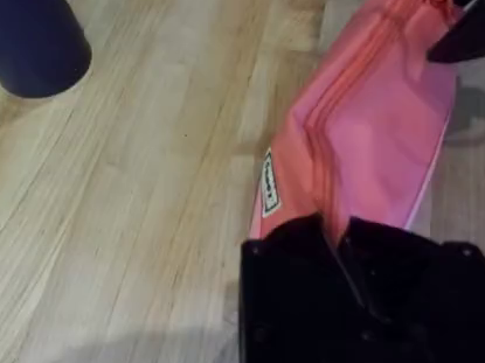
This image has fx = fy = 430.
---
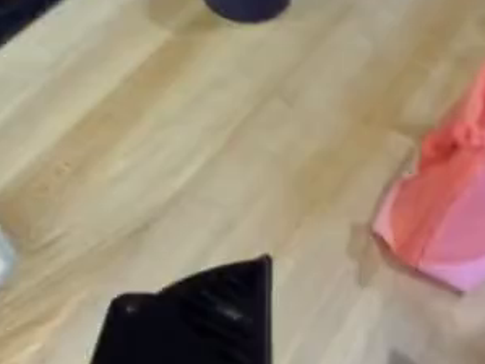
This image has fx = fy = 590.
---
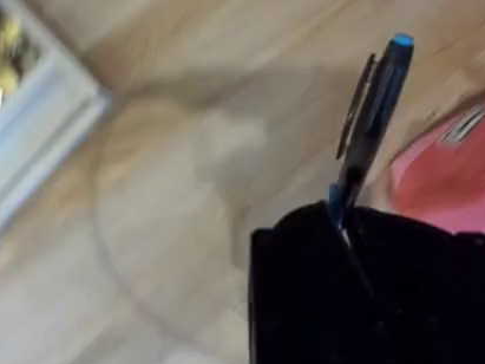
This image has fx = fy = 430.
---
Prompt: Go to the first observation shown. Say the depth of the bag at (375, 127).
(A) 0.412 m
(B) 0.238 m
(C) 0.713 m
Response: (B) 0.238 m

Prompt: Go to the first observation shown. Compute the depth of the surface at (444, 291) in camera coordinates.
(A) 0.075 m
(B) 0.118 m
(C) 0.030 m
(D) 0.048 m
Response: (B) 0.118 m

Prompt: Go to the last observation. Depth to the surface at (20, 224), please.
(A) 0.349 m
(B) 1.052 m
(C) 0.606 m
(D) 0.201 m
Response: (A) 0.349 m

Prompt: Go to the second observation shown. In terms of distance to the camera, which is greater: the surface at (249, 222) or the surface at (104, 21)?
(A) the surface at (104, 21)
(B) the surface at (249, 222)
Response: (A) the surface at (104, 21)

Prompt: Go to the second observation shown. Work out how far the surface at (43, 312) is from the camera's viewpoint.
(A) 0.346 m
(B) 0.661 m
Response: (A) 0.346 m

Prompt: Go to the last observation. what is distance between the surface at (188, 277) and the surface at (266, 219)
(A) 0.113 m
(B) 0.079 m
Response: (B) 0.079 m

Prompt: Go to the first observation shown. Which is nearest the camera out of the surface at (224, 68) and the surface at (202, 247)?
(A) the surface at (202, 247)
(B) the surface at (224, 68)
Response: (A) the surface at (202, 247)

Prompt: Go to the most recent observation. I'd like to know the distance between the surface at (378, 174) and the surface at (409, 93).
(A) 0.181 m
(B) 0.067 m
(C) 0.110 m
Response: (B) 0.067 m

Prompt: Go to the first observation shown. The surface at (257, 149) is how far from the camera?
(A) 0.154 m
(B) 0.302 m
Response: (B) 0.302 m

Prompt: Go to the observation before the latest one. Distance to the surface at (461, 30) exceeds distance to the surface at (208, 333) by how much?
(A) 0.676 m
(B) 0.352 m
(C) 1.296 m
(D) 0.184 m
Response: (B) 0.352 m

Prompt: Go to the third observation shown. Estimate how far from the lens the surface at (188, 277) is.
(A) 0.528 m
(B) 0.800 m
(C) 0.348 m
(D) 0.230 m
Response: (C) 0.348 m

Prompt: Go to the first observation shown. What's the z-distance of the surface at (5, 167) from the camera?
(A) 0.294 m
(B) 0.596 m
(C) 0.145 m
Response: (A) 0.294 m

